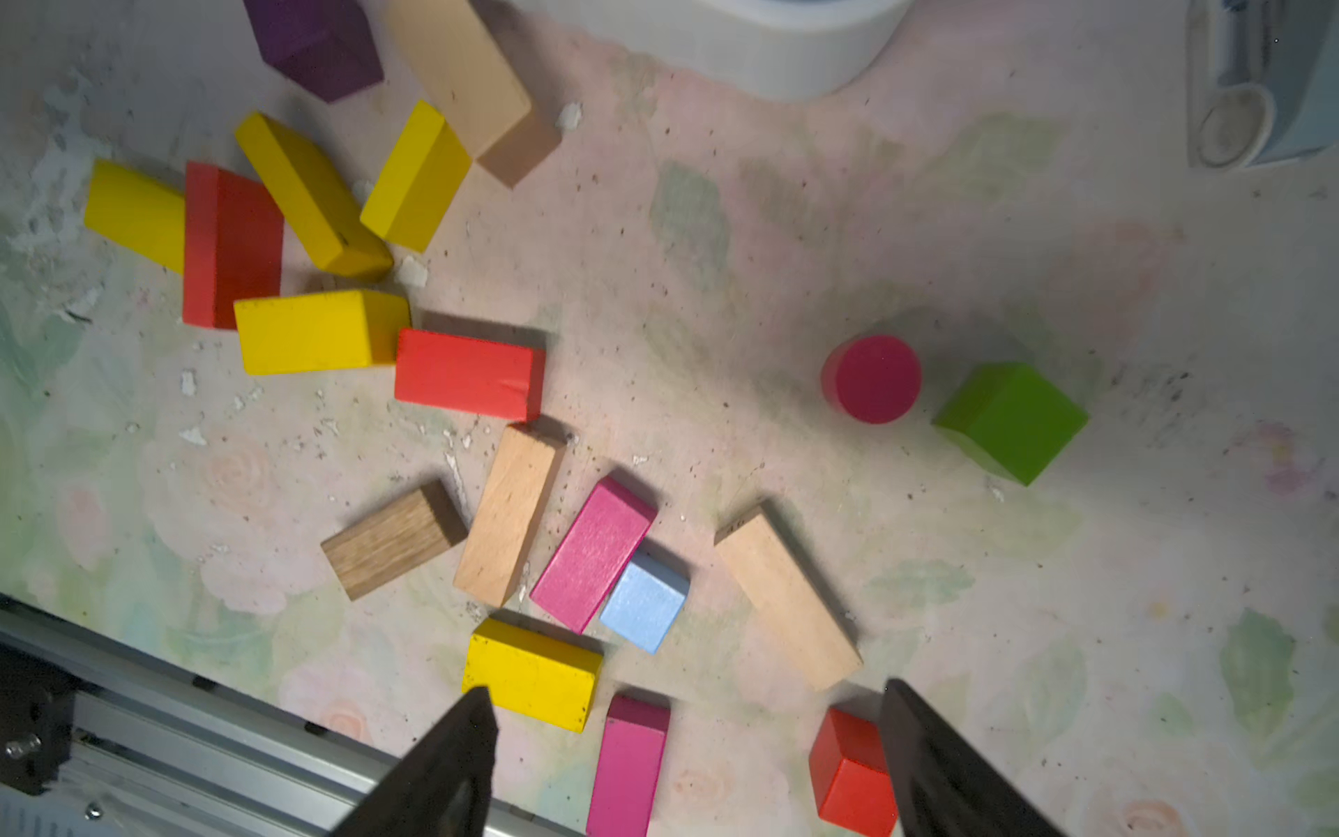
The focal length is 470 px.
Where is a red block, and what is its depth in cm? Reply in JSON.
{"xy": [234, 222], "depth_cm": 19.3}
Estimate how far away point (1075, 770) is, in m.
0.206
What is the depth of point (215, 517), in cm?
23.8
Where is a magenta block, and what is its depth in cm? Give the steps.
Pixel: (607, 533)
Endpoints: (554, 617), (631, 492)
Apparent size = √((631 - 554)² + (617 - 492)²) = 147 px
Real size ≈ 6.2 cm
Depth = focal length × real size / apparent size = 470 × 6.2 / 147 = 19.8 cm
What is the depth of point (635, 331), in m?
0.203
